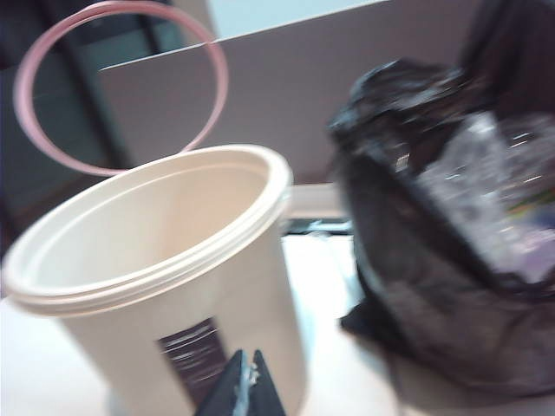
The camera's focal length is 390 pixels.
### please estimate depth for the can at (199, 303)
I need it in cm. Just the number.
28.4

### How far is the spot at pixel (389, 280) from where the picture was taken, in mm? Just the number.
310

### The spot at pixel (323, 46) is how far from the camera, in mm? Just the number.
659

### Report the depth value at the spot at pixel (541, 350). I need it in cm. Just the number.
28.3

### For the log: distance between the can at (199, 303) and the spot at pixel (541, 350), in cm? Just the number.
24.7

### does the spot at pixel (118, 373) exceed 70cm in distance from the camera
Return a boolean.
False

